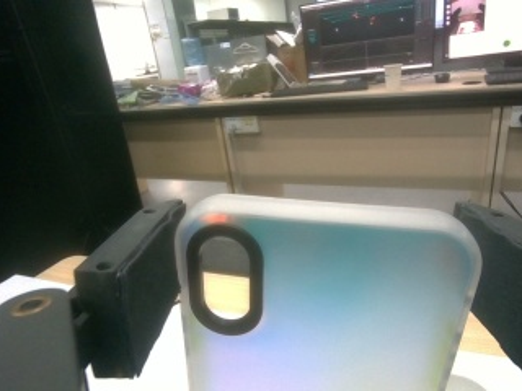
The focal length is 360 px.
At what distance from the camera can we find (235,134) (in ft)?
5.726

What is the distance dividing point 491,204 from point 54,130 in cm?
177.6

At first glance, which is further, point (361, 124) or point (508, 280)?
point (361, 124)

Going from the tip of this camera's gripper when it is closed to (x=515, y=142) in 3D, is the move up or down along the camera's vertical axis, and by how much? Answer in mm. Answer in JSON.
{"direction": "up", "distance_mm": 206}

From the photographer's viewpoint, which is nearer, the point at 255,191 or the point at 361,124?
the point at 361,124

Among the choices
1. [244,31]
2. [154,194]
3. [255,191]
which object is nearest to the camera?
[255,191]

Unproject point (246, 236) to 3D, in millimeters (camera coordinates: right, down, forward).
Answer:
(-3, 9, 77)

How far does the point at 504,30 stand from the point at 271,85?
3.438ft

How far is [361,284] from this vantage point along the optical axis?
0.078 metres

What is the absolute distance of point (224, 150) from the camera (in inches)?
70.71

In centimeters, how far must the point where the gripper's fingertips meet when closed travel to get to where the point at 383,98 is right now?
126.5

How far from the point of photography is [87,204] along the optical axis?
1532 millimetres

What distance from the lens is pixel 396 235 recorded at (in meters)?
0.073

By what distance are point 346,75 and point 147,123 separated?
3.461 feet

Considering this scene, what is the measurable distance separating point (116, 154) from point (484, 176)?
1.490 m

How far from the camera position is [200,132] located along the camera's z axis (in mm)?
1809

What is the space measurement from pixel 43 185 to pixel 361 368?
1.631m

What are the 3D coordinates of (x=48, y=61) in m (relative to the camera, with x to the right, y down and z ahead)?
(-0.773, -0.491, 1.337)

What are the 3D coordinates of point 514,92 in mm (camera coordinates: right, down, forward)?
(716, -293, 948)

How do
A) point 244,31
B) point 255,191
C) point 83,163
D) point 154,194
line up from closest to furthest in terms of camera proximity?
1. point 83,163
2. point 255,191
3. point 244,31
4. point 154,194

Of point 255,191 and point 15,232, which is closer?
point 15,232

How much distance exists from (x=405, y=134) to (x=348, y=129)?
24.0cm

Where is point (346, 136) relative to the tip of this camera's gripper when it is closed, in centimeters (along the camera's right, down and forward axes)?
(36.4, -27.0, 143.7)

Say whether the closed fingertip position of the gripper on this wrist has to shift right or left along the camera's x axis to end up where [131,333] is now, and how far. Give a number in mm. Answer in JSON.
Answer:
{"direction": "left", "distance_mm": 43}

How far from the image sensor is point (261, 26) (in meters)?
2.013

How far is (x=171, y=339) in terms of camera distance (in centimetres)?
42.0

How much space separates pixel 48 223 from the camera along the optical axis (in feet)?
4.853
